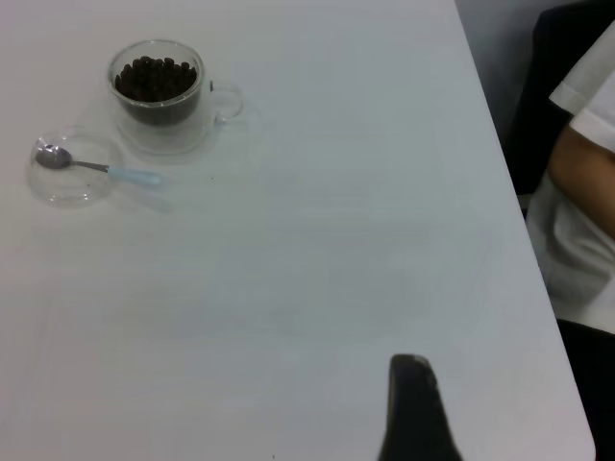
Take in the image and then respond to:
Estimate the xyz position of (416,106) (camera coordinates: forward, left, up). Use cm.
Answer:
(63.8, -12.4, 14.1)

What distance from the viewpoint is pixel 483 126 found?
0.628 metres

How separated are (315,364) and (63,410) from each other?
197 mm

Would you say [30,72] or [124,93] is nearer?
[124,93]

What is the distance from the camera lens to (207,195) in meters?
0.562

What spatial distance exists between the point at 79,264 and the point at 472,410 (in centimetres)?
35.3

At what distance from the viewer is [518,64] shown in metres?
0.957

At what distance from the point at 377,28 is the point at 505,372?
426 millimetres

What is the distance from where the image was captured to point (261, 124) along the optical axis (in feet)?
2.008

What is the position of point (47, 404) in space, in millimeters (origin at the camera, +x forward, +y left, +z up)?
(453, 196, -130)

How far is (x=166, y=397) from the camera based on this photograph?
461mm

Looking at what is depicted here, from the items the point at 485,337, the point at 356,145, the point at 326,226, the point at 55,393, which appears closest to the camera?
the point at 55,393

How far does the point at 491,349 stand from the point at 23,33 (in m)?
0.593

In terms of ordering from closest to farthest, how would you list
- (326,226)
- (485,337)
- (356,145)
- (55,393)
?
(55,393)
(485,337)
(326,226)
(356,145)

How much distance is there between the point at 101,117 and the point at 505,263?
0.424 m

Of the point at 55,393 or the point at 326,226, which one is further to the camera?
the point at 326,226

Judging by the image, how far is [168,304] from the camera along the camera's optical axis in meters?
0.501

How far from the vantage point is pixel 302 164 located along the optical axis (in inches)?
23.13

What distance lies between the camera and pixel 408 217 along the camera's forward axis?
1.843 feet

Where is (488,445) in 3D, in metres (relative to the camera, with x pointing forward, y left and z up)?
(0.456, -0.144, -0.162)

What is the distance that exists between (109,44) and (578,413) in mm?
593

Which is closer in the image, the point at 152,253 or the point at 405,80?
the point at 152,253

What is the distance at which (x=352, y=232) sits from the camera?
549mm
